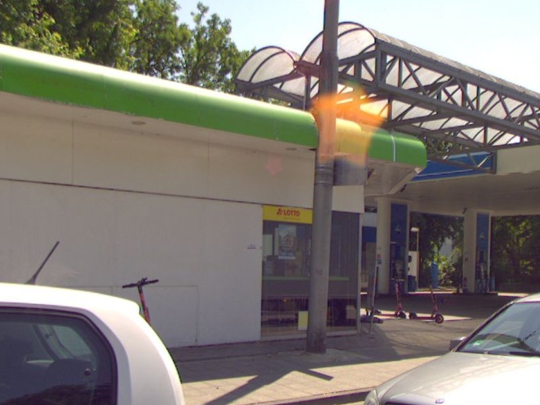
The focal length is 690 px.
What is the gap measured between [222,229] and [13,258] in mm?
3704

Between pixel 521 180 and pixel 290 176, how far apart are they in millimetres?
17181

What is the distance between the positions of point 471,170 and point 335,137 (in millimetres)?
15074

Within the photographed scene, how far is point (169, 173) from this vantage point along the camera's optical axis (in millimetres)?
11030

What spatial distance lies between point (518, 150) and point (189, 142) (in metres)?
16.4

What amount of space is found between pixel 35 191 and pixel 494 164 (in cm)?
1905

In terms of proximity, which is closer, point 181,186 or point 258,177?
point 181,186

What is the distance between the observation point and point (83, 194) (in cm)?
1005

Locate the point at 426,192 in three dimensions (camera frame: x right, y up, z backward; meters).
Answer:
(7.15, 0.41, -31.92)

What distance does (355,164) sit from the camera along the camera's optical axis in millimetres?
11613

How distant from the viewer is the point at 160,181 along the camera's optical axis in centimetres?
1092

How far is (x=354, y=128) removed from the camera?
12.3m

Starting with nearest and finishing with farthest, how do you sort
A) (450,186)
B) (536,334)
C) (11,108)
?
(536,334)
(11,108)
(450,186)

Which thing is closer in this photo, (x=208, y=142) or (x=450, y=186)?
(x=208, y=142)

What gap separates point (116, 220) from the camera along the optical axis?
1039cm

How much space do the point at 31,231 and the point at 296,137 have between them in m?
4.42

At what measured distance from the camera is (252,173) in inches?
479

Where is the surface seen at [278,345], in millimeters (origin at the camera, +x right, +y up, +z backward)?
(134, -2407, -11836)

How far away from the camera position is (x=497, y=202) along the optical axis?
36.7m

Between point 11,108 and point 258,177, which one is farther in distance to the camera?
point 258,177

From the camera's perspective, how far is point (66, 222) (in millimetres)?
9834

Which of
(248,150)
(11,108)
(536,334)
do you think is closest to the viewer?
(536,334)

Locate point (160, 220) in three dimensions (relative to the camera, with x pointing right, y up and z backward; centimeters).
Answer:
(-176, -27, -1092)
